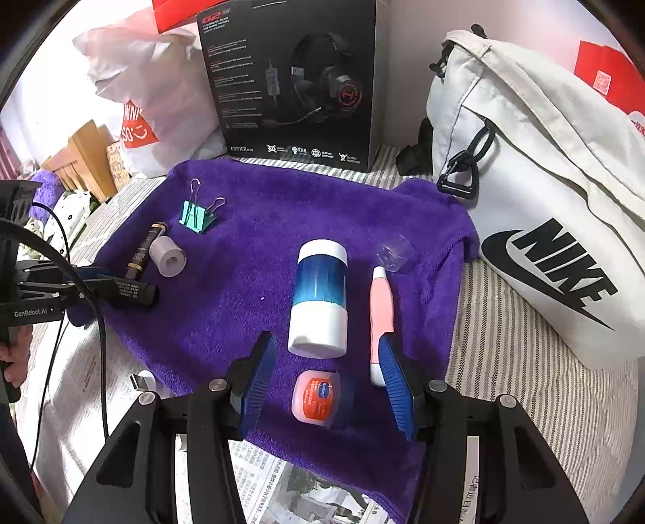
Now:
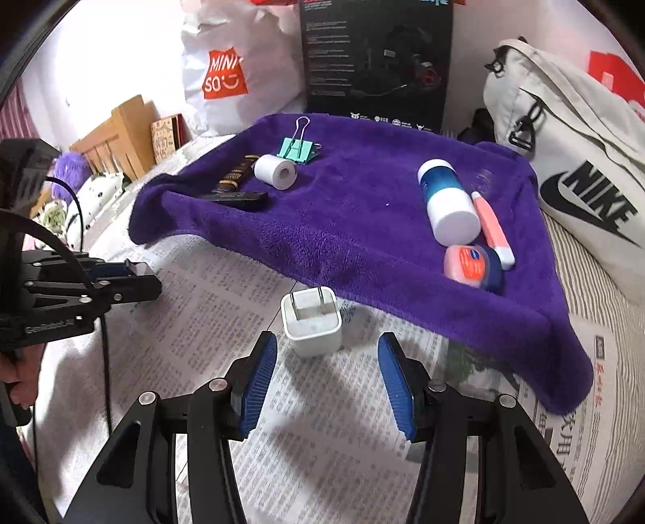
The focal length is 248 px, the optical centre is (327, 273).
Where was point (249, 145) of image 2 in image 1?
[156, 210]
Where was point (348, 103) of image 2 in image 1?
[262, 134]
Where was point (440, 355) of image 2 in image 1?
[285, 470]
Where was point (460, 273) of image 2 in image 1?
[301, 412]
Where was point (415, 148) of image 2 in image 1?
[322, 202]
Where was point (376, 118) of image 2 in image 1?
[293, 149]
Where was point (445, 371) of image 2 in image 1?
[289, 483]
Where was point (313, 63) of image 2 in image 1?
[220, 93]
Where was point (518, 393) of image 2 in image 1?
[364, 510]
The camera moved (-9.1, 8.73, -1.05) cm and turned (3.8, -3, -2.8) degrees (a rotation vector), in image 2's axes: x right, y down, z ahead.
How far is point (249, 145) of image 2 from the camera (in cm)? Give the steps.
In image 1: (156, 210)
Lens distortion: too large to triangulate
Depth ≈ 26.4 cm
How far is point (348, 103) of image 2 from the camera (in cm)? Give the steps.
In image 1: (262, 134)
Lens distortion: too large to triangulate
Depth ≈ 30.2 cm
